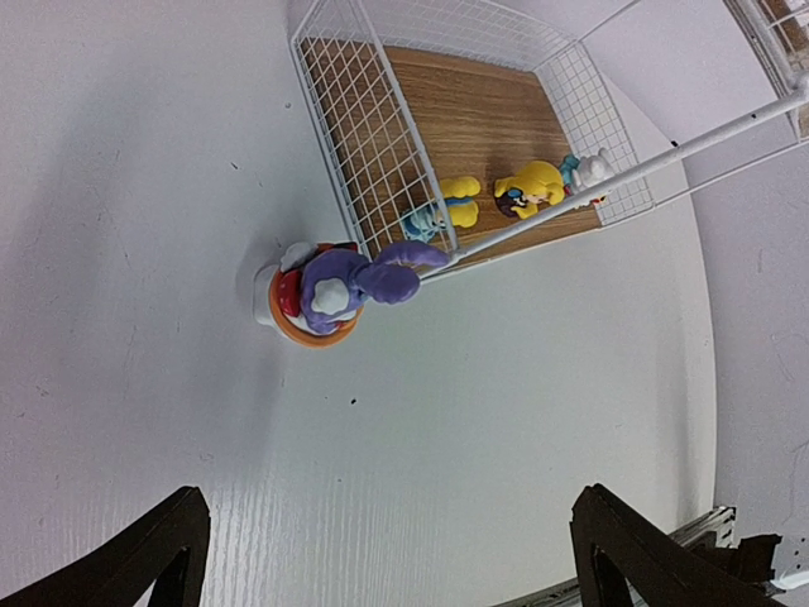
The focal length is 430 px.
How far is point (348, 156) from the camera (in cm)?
26.2
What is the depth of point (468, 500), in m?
0.273
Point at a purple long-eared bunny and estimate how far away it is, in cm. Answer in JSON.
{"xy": [341, 278], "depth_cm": 17.3}
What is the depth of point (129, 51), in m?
0.210
